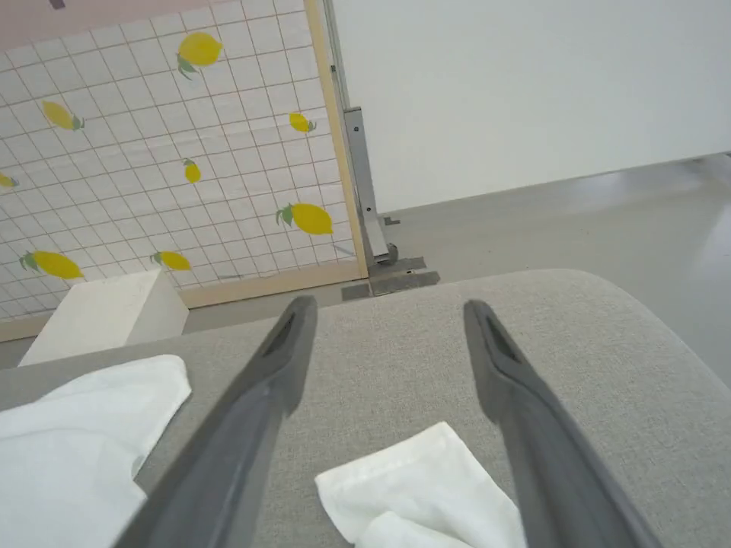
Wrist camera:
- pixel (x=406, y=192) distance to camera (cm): 104.9
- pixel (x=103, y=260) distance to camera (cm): 86.8
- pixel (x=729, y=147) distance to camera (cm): 105.1
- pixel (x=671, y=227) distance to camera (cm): 98.3
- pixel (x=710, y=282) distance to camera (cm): 82.8
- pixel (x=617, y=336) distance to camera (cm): 34.3
